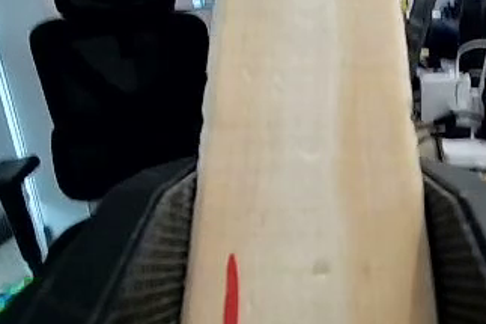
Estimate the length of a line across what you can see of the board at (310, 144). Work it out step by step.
Actual size ~ 3.8 cm
Endpoints: (202, 144), (414, 144)
Apparent size = 414 - 202 = 212 px
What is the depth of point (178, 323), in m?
0.07
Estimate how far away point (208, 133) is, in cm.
8.2
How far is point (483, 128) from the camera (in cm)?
67.8
